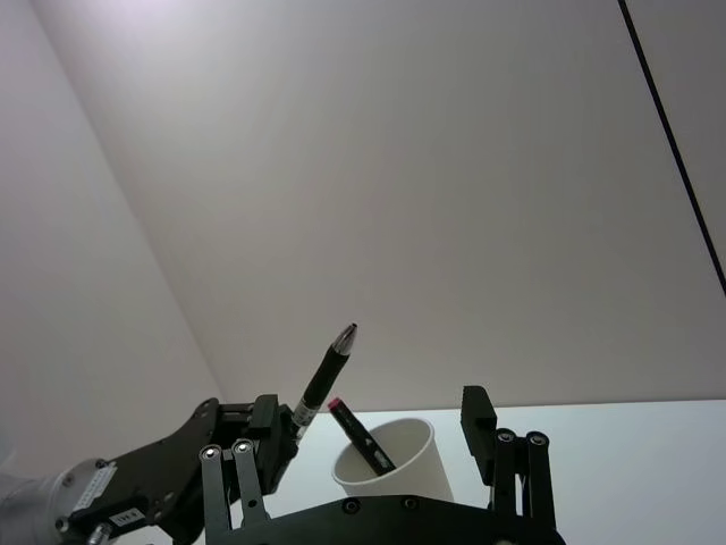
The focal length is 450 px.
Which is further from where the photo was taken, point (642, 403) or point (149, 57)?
point (149, 57)

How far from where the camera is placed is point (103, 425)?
860 millimetres

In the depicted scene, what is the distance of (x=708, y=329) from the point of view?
39.8cm

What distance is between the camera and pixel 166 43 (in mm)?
707

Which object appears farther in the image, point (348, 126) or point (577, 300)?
point (348, 126)

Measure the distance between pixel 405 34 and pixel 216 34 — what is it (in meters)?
0.32

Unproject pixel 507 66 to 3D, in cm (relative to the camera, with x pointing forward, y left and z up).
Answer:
(42.0, -13.9, 19.5)

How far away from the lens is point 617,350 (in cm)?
45.5

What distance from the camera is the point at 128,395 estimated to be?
35.42 inches

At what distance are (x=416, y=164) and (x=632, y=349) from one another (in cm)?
30.0

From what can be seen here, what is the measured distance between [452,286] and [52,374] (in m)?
0.75

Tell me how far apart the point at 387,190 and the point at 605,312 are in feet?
0.92

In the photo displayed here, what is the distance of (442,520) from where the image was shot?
4.38 inches

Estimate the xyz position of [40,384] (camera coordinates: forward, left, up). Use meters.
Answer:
(0.798, 0.577, -0.201)

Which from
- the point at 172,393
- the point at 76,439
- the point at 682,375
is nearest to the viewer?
the point at 682,375

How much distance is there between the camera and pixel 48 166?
2.833ft

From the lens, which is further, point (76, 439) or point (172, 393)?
point (172, 393)

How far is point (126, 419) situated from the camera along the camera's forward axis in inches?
34.99

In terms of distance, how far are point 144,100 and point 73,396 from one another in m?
0.56

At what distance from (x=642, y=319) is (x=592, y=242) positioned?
3.50 inches

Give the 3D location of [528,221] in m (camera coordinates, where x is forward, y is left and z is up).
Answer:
(0.464, -0.175, 0.053)

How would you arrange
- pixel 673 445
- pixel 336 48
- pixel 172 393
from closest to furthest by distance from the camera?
pixel 673 445 < pixel 336 48 < pixel 172 393

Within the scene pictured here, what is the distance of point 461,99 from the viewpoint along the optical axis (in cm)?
45.9
